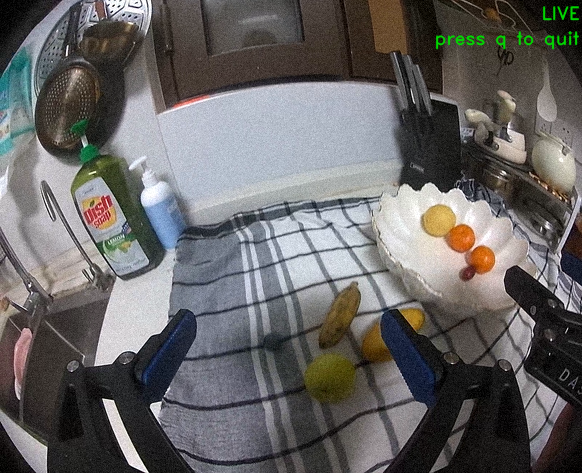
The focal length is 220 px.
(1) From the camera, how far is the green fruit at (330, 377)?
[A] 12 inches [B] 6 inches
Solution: B
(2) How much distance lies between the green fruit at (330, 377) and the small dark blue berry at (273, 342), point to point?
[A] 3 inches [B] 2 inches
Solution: A
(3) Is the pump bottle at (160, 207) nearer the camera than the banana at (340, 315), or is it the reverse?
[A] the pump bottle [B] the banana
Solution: B
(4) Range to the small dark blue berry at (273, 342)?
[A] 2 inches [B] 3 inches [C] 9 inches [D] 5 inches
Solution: C
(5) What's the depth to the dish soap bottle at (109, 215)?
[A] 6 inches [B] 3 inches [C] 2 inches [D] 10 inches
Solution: D
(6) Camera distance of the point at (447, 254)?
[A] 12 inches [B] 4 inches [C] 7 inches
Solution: A
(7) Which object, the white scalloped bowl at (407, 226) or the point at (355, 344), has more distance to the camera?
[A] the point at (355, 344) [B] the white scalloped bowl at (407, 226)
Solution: B
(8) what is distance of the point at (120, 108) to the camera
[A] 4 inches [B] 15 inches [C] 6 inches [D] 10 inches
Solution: D
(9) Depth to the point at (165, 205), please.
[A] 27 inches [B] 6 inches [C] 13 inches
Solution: C
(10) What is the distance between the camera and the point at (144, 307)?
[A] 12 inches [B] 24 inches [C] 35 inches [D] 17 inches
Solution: A
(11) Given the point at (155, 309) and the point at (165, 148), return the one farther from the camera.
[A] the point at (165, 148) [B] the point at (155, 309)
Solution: A
